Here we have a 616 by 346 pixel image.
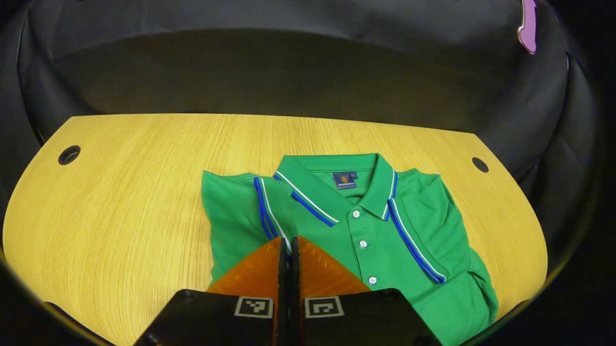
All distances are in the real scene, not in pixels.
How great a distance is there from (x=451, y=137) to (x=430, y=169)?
0.178 m

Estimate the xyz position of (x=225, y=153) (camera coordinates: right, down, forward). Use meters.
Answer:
(-0.114, -0.029, 0.280)

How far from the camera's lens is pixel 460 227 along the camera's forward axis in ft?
0.717

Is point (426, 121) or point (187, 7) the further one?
point (426, 121)

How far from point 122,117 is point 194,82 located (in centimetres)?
19.4

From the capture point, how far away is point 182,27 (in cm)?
19.4

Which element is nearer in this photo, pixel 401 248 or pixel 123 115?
pixel 401 248

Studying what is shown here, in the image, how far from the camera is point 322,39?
0.243 m

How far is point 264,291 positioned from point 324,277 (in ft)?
0.104

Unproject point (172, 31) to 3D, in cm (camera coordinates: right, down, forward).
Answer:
(-19.3, -22.7, 19.4)

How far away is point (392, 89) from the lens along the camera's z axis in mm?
330

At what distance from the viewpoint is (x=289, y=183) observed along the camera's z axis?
25.0 cm

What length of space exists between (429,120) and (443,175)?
159mm

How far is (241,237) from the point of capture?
0.609 feet

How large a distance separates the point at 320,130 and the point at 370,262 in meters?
0.251

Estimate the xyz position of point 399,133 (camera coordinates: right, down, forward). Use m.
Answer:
(0.181, -0.085, 0.385)

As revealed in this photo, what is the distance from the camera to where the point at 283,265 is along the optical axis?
111 millimetres

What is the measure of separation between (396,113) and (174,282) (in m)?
0.448

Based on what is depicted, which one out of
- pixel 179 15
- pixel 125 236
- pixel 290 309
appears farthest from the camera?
pixel 179 15

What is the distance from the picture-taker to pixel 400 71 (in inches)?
11.69

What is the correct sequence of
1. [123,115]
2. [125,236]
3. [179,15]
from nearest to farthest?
[125,236]
[179,15]
[123,115]

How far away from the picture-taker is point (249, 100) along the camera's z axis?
32.1 centimetres

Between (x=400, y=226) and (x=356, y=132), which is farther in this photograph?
(x=356, y=132)
